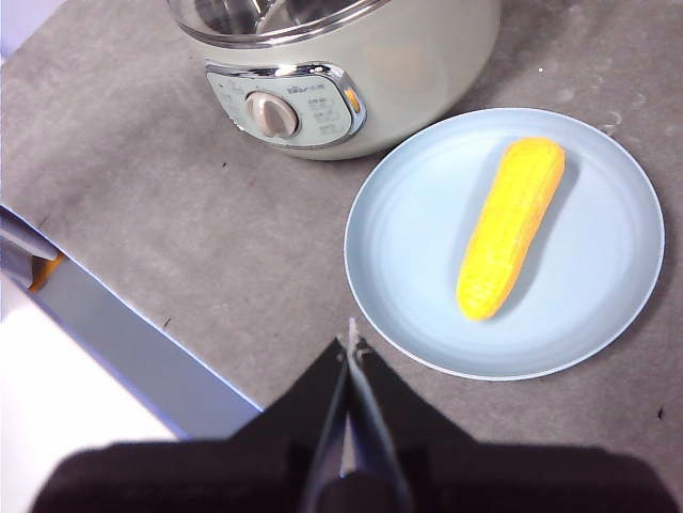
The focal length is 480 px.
| the spot at pixel <78, 255> depth estimate | 46 centimeters. |
| the spot at pixel <122, 106> depth from viewpoint | 56 centimeters. |
| distance between the spot at pixel <122, 106> and the spot at pixel <343, 27> | 37 centimeters. |
